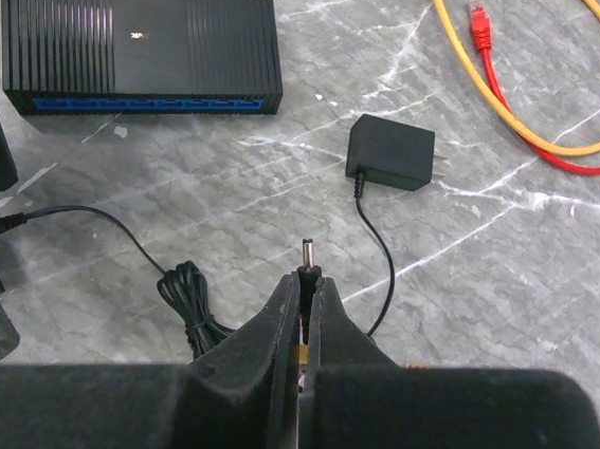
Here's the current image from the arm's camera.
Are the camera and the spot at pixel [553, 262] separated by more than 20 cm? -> Yes
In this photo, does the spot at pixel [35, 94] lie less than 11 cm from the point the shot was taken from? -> No
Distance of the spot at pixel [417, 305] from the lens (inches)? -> 11.4 in
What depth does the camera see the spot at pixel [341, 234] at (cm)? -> 28.5 cm
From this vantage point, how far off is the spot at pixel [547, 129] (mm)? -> 340 mm
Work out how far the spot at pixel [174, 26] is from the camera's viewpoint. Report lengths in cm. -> 25.6 cm
